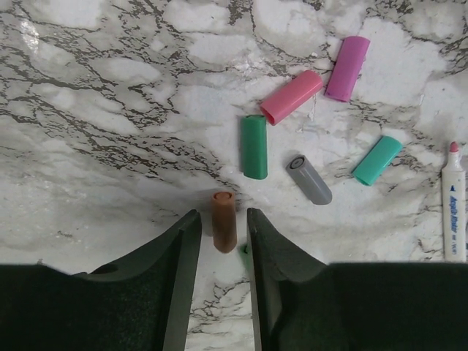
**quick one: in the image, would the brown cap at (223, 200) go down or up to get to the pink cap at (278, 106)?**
Up

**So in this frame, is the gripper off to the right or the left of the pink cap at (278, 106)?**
Left

